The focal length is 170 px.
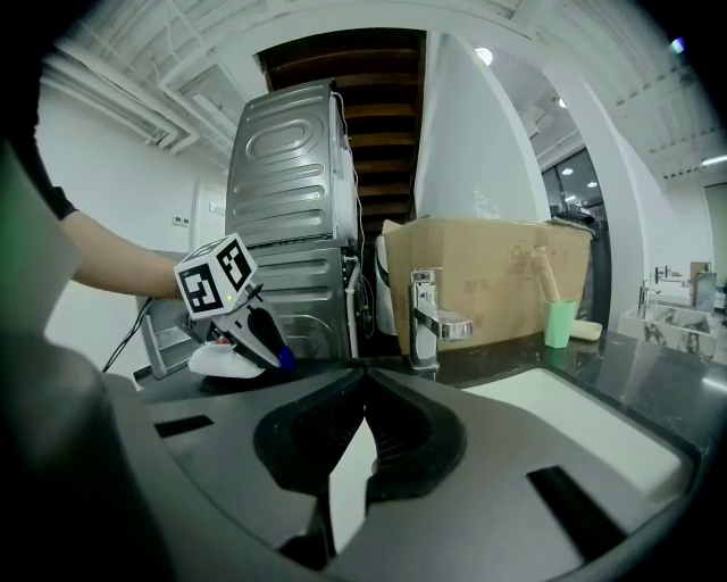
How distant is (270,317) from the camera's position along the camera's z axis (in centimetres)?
26.4

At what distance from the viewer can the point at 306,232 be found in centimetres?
56.5

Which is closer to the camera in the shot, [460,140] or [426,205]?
[460,140]

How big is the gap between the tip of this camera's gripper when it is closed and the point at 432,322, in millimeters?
118

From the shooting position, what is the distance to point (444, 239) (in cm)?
29.3

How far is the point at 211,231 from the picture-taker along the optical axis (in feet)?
5.667

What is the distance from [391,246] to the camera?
1.867 ft

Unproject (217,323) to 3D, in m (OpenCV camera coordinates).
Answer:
(-0.192, 0.047, 0.180)

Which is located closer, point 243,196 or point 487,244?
point 487,244

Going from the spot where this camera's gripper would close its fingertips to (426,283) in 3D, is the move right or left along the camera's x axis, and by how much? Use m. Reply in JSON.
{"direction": "right", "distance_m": 0.105}

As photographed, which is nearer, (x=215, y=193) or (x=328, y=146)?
(x=328, y=146)

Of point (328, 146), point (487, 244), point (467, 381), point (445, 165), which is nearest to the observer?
point (467, 381)

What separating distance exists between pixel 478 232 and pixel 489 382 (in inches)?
10.41

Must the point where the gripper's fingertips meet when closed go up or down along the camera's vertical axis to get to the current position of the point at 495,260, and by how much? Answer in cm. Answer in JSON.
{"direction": "up", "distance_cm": 10.5}

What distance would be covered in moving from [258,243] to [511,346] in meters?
0.822

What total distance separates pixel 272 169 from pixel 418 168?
1540 mm

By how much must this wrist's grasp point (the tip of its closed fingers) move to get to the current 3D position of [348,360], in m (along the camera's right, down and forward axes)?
(-0.028, 0.096, 0.223)

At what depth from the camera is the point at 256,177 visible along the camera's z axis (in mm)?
548

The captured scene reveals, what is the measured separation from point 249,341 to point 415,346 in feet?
0.836

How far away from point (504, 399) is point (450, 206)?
53.61 inches

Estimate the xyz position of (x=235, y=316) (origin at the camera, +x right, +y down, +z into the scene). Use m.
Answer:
(-0.180, 0.041, 0.203)

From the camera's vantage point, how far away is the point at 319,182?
21.62 inches

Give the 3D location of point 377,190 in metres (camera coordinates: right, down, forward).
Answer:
(0.137, -1.091, 1.786)

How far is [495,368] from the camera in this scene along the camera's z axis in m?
0.241

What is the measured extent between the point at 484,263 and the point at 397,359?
0.255 metres

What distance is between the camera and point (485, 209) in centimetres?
79.2

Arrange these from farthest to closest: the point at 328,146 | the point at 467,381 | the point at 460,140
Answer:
the point at 460,140
the point at 328,146
the point at 467,381
